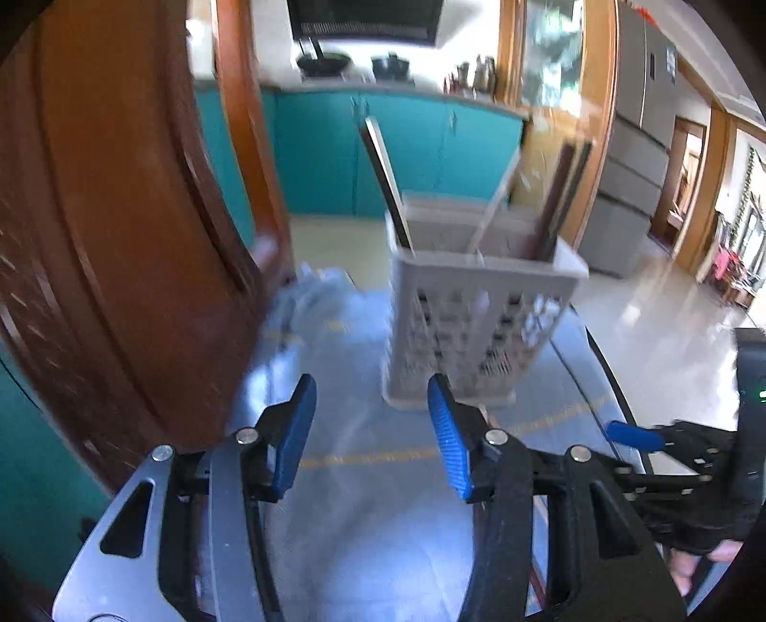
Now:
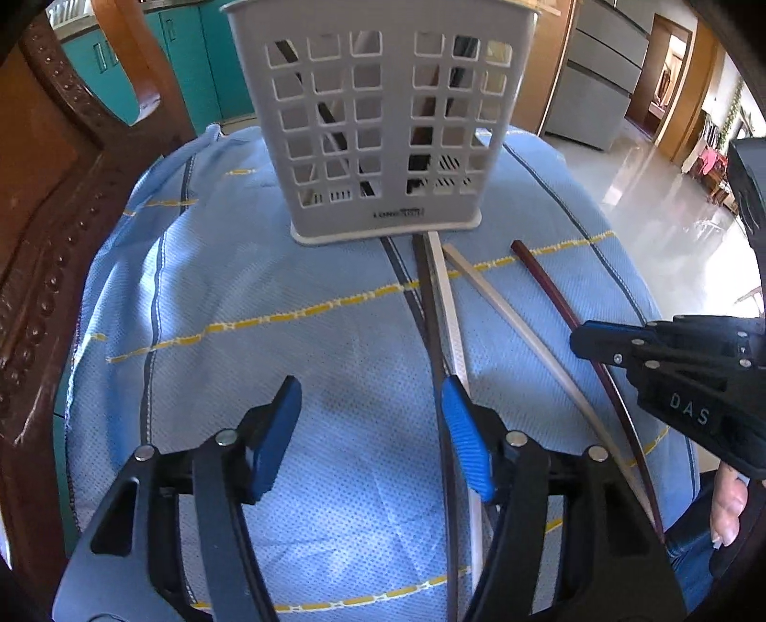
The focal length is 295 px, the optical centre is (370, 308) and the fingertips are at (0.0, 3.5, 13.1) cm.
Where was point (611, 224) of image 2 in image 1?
[610, 388]
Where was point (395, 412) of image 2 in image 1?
[450, 521]
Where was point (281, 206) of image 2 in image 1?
[373, 368]
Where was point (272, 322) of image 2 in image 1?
[371, 461]
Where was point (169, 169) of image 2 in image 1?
[281, 309]
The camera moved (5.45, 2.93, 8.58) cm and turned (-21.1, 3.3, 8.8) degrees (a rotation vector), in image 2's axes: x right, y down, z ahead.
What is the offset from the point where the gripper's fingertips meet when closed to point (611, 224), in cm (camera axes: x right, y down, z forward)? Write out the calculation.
Match in image 1: (610, 388)
Lens distortion: too large to triangulate
Depth ≈ 19.9 cm
Right of the camera ≈ 22.6 cm
Down from the camera ≈ -7.9 cm
From the fingertips = (right, down, depth) − fingertips = (22.6, -7.9, 19.9) − (0.0, 3.5, 13.1) = (22.6, -11.4, 6.8) cm
Between the fingers? no
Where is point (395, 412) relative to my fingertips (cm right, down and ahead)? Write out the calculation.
Match in image 1: (450, 521)
Lens distortion: too large to triangulate
Depth ≈ 13.4 cm
Right of the camera ≈ 1.2 cm
Down from the camera ≈ 5.0 cm
From the fingertips = (right, down, depth) − fingertips = (1.2, 5.0, 13.4) − (0.0, 3.5, 13.1) = (1.2, 1.5, 0.3) cm
Between the fingers? maybe
